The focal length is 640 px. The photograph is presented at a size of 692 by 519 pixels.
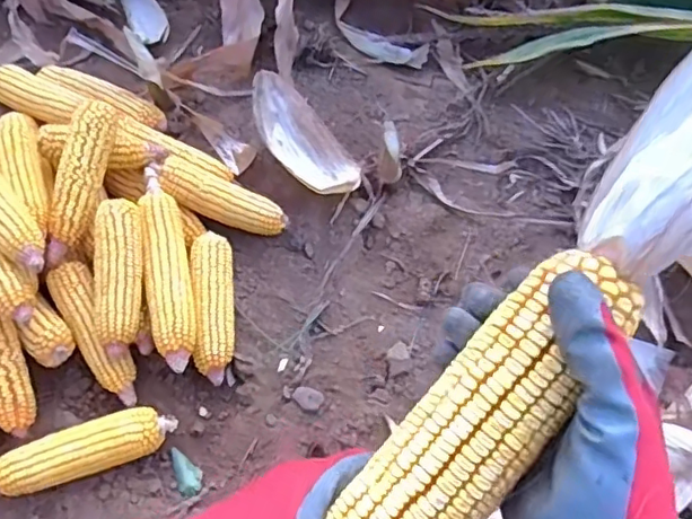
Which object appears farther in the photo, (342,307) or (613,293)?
(342,307)

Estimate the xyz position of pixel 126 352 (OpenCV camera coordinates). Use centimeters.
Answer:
(-26.6, 11.3, 77.1)

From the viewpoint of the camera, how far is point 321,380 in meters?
0.794

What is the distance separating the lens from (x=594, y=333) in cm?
25.5

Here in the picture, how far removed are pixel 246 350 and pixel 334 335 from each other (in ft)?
0.377

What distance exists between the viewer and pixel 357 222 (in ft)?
2.943

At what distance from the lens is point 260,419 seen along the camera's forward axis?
0.782 m

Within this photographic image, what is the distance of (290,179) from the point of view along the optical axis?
0.935 meters

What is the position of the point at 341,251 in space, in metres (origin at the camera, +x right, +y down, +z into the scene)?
(-0.007, -0.012, 0.883)

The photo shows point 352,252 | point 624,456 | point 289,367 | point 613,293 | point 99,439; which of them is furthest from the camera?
point 352,252

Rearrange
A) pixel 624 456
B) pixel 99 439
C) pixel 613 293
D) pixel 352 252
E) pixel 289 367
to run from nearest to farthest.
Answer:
pixel 624 456 → pixel 613 293 → pixel 99 439 → pixel 289 367 → pixel 352 252

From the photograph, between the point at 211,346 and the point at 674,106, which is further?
the point at 211,346

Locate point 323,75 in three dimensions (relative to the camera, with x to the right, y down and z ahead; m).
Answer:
(-0.036, -0.293, 1.020)

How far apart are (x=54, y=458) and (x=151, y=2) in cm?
77.0

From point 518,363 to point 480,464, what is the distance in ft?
0.149

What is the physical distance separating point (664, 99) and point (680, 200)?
0.209 feet

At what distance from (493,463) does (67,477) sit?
0.577 m

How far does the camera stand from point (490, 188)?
3.109 ft

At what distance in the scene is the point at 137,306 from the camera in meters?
0.749

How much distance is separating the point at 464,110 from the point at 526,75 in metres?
0.120

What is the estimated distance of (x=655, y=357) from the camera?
2.646ft

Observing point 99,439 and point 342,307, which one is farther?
point 342,307

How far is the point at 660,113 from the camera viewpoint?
1.002 ft
